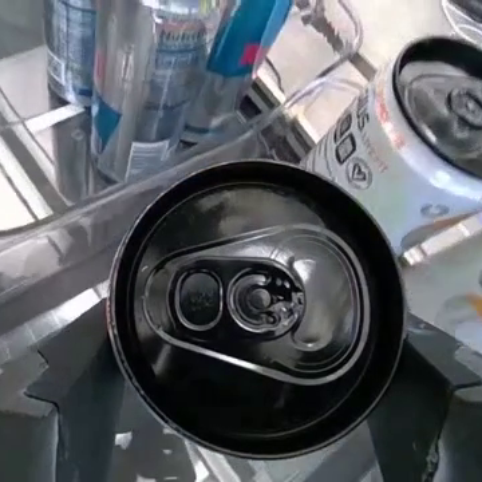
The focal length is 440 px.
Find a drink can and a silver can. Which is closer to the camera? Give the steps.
Drink can: at (249, 31), depth ≈ 21.5 cm
Silver can: at (154, 34), depth ≈ 16.9 cm
Compare the depths: 16.9 < 21.5
Answer: silver can
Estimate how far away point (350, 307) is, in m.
0.083
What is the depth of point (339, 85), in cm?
35.4
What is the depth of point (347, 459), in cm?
23.8
